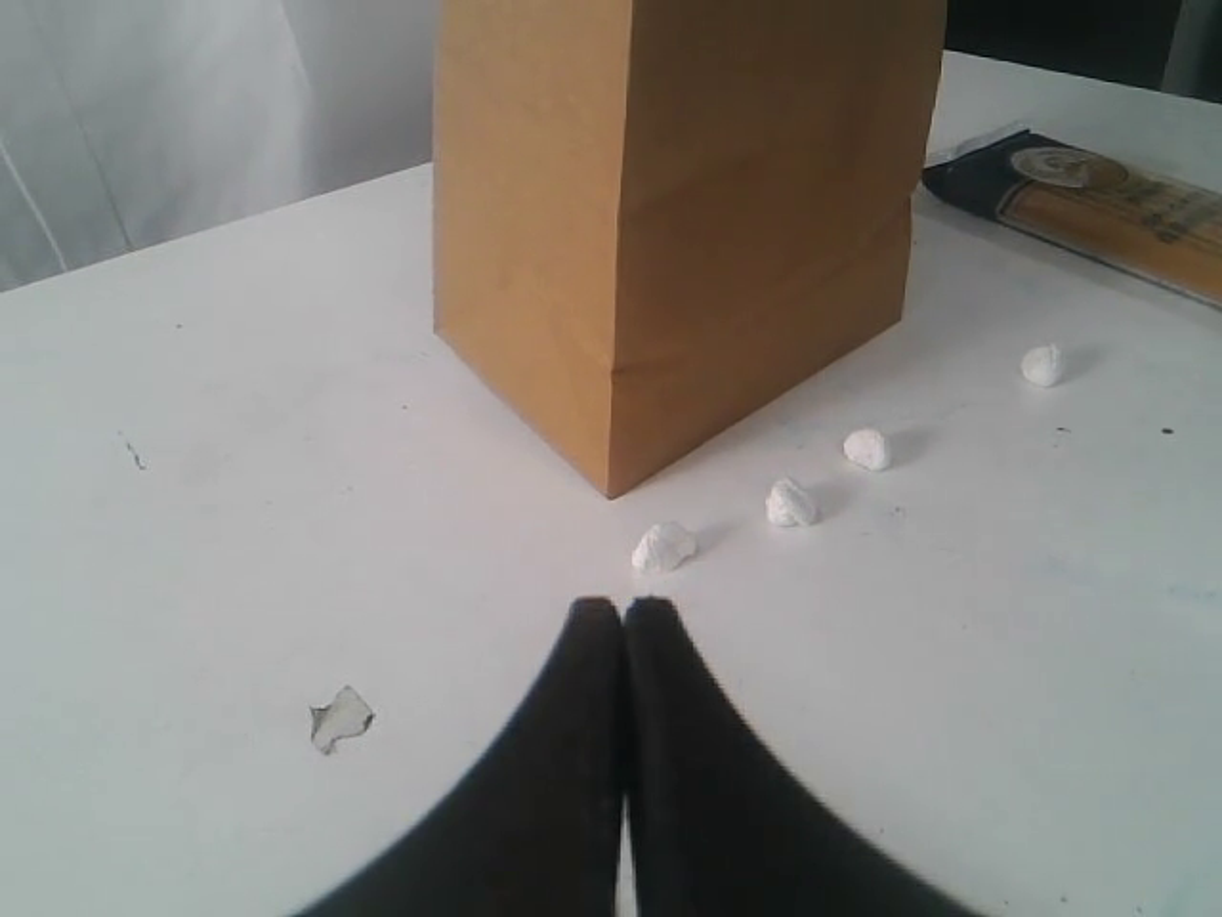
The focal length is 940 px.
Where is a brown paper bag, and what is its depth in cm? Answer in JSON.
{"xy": [676, 180], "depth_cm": 32.0}
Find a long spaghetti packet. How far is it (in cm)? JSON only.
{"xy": [1148, 224], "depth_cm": 51.7}
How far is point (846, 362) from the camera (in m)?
0.475
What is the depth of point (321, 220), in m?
0.693
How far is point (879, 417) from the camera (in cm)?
43.5
